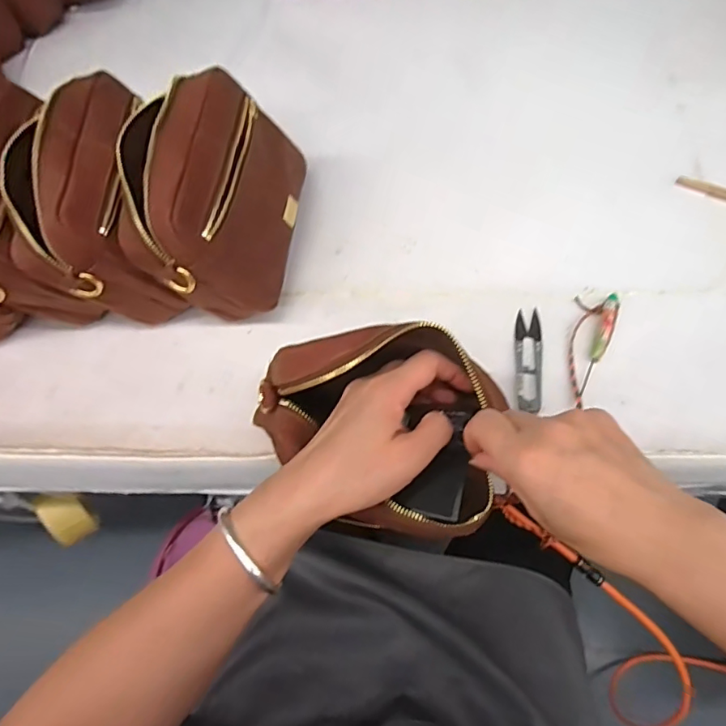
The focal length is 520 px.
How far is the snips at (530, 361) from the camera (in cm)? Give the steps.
Opposite edges: (533, 308), (533, 413)
Actual size ≈ 8.8 cm
Apparent size = 413 - 308 = 105 px
Distance from the camera = focal length * actual size / apparent size = 520 * 8.8 / 105 = 43.6 cm
